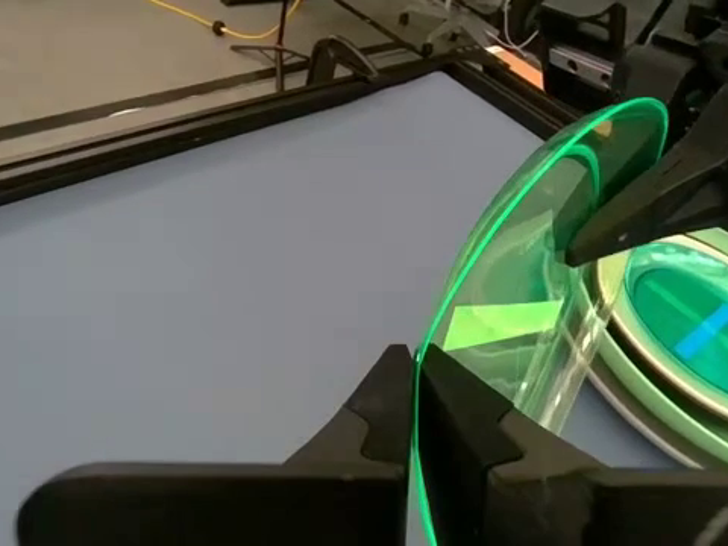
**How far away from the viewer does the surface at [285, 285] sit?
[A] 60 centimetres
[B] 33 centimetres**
B

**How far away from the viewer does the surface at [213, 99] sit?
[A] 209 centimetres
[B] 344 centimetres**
A

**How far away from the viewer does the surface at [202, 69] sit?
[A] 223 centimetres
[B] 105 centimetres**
A

